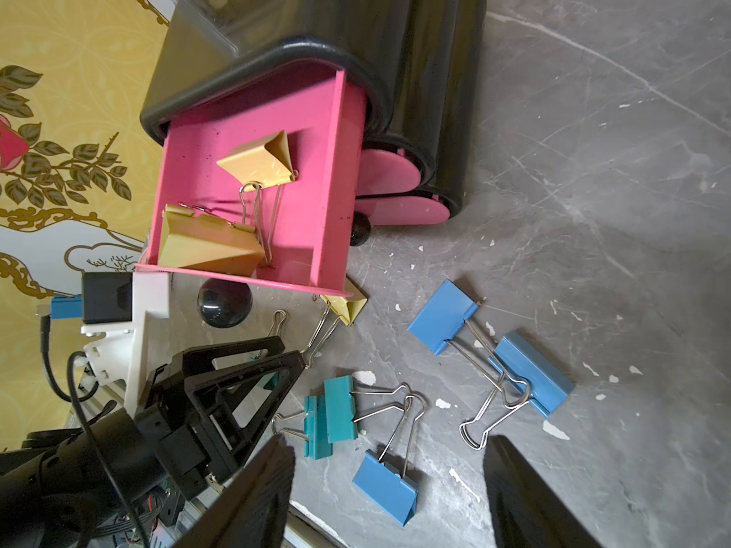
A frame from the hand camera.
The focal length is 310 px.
**How far forward of the tool tip is the blue clip at (448, 309), along the tool axis, in millimetres? Return JSON.**
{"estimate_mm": 149}

**In the image from the wrist camera, what shift lines the gripper up on the pale yellow folding binder clip at (259, 160), in millimetres? Return JSON. Count right and up as positive.**
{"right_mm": -74, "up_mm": 63}

**Left of the end effector or right of it, where's the blue clip at (448, 309)? Return JSON.**
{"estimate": "right"}

**How far forward, along the gripper's axis, is the pale yellow folding binder clip at (259, 160) from the tips of the jaws, in millimetres? Return JSON.**
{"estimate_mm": 128}

